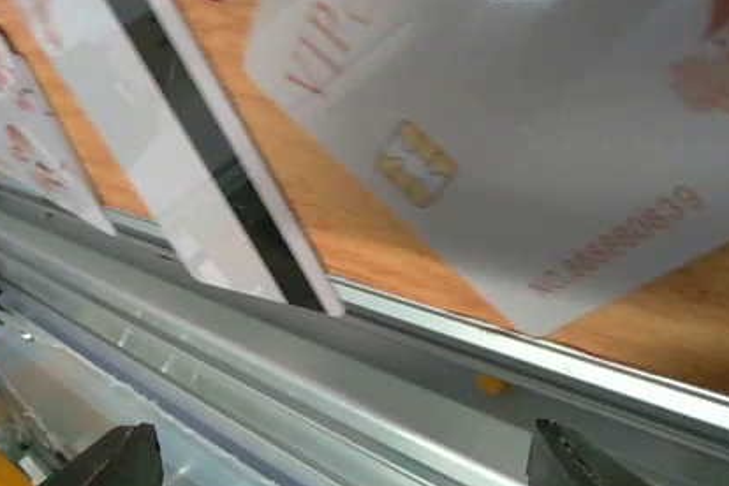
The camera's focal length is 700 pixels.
In the image, the sideways direction toward the white credit card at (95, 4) for the gripper is left.
The vertical direction in the image that takes the gripper away from the white credit card is down.
